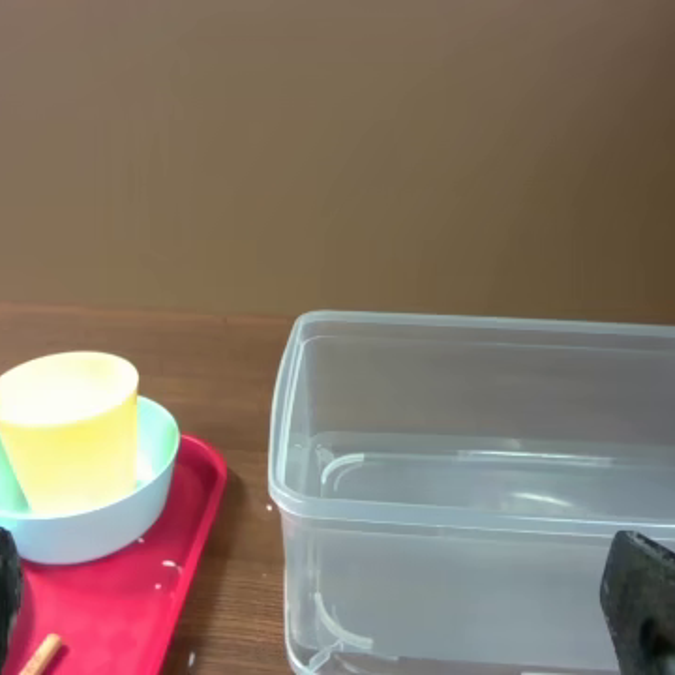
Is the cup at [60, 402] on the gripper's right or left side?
left

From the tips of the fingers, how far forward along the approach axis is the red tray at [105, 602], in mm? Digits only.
146

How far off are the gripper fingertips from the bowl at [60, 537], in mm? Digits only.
249

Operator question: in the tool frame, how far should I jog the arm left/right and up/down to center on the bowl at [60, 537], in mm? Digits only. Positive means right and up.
-125, -145

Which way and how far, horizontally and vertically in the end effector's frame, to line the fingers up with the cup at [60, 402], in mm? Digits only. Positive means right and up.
-128, -88

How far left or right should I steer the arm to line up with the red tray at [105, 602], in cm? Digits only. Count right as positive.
-10.3

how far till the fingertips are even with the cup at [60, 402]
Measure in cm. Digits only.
19.3

